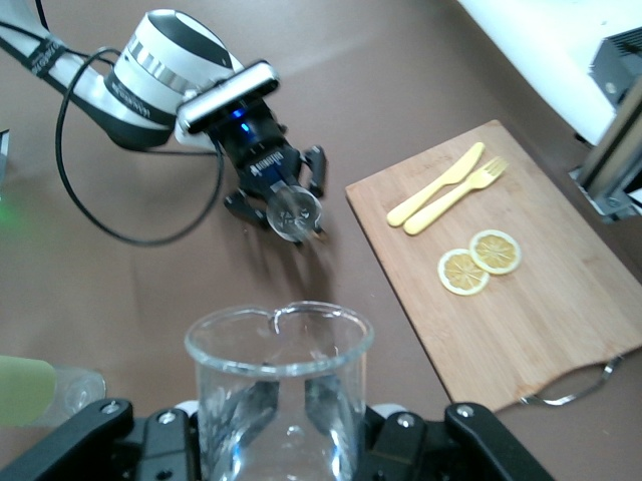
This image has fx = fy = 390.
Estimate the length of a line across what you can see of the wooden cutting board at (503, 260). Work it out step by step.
Real span ≈ 32.1 cm
Edges: (443, 143), (562, 374)
Apparent span = √((562 − 443)² + (374 − 143)²) = 260 px
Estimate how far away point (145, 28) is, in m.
0.412
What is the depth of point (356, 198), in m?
0.538
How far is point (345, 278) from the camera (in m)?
0.513
